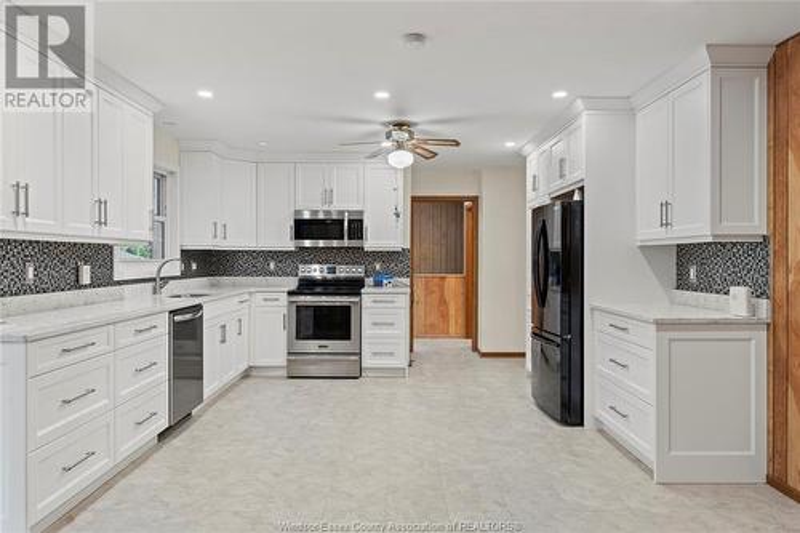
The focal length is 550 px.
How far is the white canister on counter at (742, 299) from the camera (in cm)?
308.2
